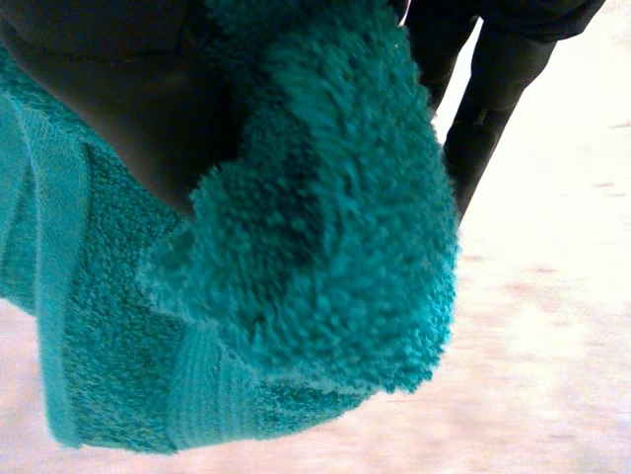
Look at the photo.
How far does the camera sit from the point at (577, 103)? Roughly is fine. -> It's about 58 cm away.
How far does the camera sit from the point at (629, 355)? Roughly is fine. -> It's about 45 cm away.
How far does the camera sit from the point at (571, 302)? Roughly is fine. -> It's about 48 cm away.
How far does the camera sit from the point at (583, 143)? Roughly is fine. -> It's about 56 cm away.
How far does the camera sit from the point at (529, 116)? Roughly is fine. -> It's about 58 cm away.
How far does the camera sit from the point at (615, 423)? Roughly is fine. -> It's about 43 cm away.
Tell me the distance between the camera and the point at (506, 315). Roughly is fine. -> Looks like 48 cm.
